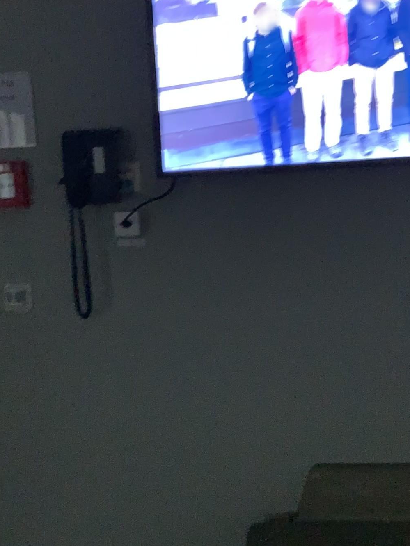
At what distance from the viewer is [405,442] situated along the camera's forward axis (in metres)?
1.92

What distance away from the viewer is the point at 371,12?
5.55 ft

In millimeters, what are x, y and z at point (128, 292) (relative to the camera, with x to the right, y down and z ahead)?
(-226, 56, 1947)

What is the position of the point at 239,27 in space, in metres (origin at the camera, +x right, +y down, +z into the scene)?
(0.09, -0.65, 1.73)

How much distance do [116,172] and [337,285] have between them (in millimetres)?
703

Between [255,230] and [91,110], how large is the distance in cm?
58

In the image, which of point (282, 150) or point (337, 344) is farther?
point (337, 344)

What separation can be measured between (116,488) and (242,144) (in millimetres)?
1115

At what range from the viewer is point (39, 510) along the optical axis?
2084mm

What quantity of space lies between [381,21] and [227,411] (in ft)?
3.83

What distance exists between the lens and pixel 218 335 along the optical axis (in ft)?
6.35

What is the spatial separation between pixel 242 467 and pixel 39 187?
3.37ft

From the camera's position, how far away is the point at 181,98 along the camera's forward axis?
5.84 ft

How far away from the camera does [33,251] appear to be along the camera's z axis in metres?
1.96

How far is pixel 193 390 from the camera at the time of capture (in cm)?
197

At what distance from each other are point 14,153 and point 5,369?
2.15 feet

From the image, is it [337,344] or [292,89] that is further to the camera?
[337,344]

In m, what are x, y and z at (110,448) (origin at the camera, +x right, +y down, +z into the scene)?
(-0.29, 0.54, 2.03)

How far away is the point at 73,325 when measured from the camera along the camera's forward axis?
1979 mm

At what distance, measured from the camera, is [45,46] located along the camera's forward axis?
186 cm
